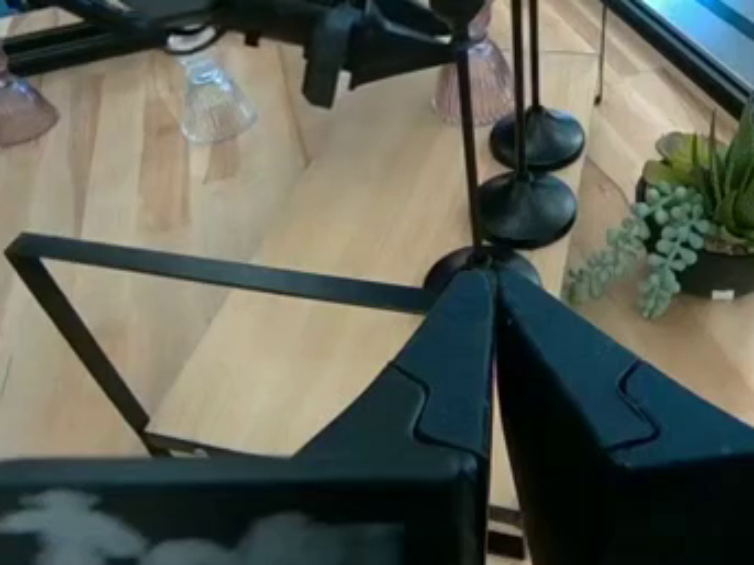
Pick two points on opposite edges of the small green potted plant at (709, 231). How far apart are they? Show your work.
True span: about 10.9 cm
Edge pixels: (675, 132), (732, 296)
Span in the image = sqrt((732 - 675)^2 + (296 - 132)^2) = 174 px
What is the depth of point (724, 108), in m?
0.607
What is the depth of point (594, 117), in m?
0.621
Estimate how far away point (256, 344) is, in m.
0.405
